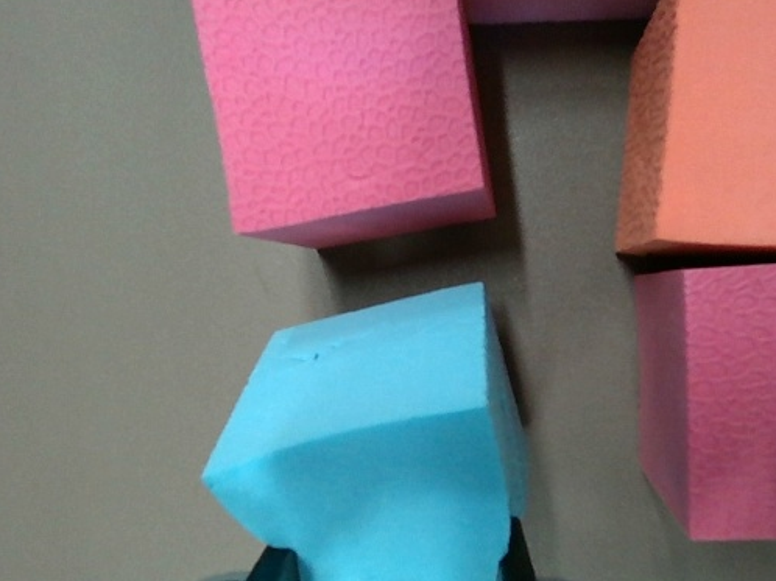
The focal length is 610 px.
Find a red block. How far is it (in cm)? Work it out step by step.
Position in the image: (343, 98)
Edge pixels: (215, 115), (471, 69)
Size in pixels = √((471 - 215)² + (115 - 69)²) = 260 px
True size ≈ 5.9 cm
Distance from the camera = focal length · true size / size in pixels = 610 · 5.9 / 260 = 13.8 cm
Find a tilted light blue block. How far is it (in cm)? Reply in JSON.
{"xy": [374, 474], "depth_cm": 12.1}
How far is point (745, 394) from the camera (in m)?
0.130
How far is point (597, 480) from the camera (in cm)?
19.5
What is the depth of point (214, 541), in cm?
21.3
